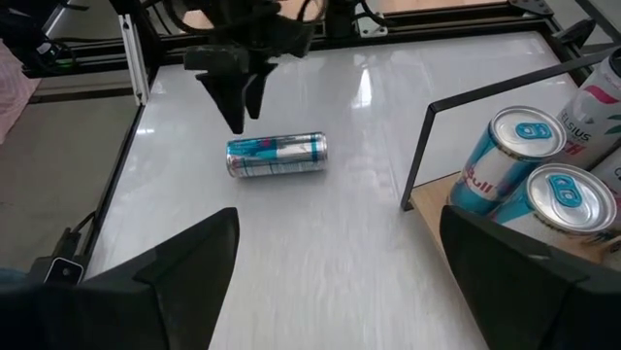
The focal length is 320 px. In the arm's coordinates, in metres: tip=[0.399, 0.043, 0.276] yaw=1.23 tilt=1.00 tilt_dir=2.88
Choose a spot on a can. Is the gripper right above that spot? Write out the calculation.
Can: pixel (292, 154)
Where the gripper would land: (348, 347)
Gap right in the picture: about -0.056 m
Gap up in the picture: about 0.216 m
Picture right, in the arm's axes = (cos(yaw), sin(yaw)) = (cos(1.23), sin(1.23)) = (0.334, 0.942)
Picture up, in the arm's axes = (-sin(yaw), cos(yaw)) = (-0.942, 0.334)
Move = gap right * picture right + gap up * picture up = -0.056 * (0.334, 0.942) + 0.216 * (-0.942, 0.334) = (-0.222, 0.019) m
Goal = tip + move = (0.399, 0.043) + (-0.222, 0.019) = (0.177, 0.062) m
Length of the move = sqrt((-0.222)^2 + 0.019^2) = 0.223 m
Lined up (within 0.02 m)? 0.223 >= 0.02, so no
